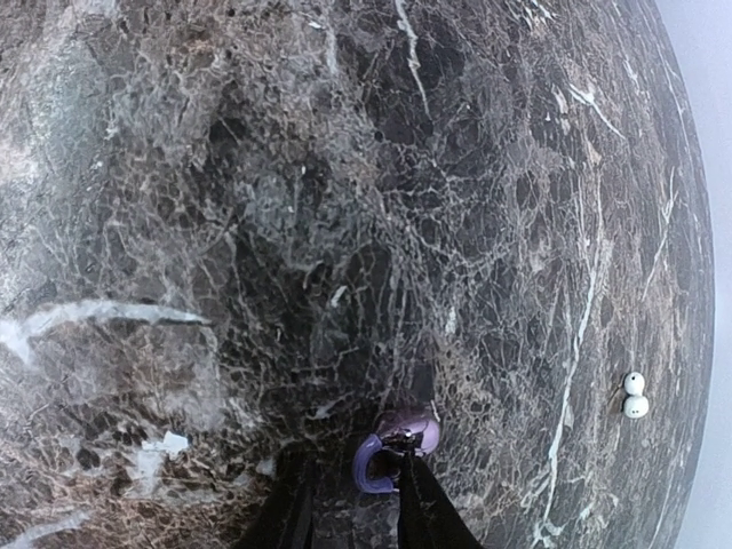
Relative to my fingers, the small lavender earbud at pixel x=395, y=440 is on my right.
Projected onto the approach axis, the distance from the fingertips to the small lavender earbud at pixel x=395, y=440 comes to 0.011 meters.
